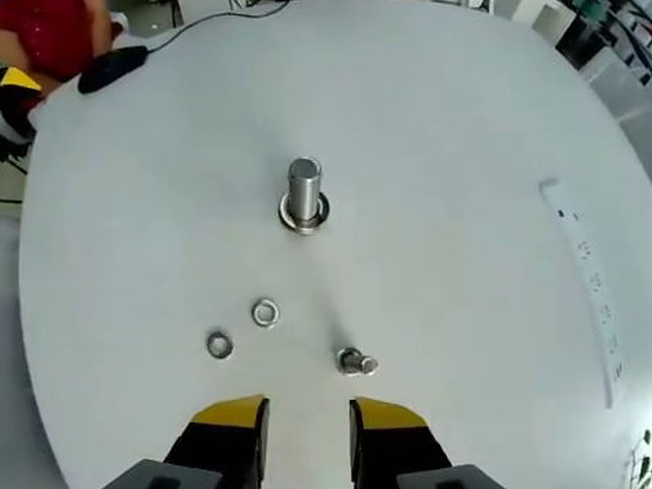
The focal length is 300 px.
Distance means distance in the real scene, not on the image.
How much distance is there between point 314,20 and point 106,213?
384mm

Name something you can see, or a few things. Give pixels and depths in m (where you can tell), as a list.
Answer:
- small bolt (354, 362)
- large bolt (304, 195): 0.180 m

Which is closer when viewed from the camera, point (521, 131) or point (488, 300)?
point (488, 300)

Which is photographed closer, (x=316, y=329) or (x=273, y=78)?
(x=316, y=329)

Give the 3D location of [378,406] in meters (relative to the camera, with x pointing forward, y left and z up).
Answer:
(0.091, -0.020, -0.056)

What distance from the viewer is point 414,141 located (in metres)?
0.270

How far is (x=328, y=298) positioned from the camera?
0.209 metres

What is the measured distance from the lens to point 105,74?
0.266 m

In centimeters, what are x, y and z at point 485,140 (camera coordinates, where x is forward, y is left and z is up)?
(28.7, -18.3, 12.1)

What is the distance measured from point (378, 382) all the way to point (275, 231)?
13.5 centimetres

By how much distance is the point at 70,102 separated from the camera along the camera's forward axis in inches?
10.58

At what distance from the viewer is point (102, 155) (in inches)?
9.33

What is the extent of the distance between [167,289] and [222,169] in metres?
0.111

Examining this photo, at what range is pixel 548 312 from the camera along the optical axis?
225mm

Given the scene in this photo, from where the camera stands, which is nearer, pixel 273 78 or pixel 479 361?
pixel 479 361

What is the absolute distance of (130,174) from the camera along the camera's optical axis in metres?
0.230

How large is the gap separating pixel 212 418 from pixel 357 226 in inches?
7.06

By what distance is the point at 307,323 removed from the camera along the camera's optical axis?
0.659ft
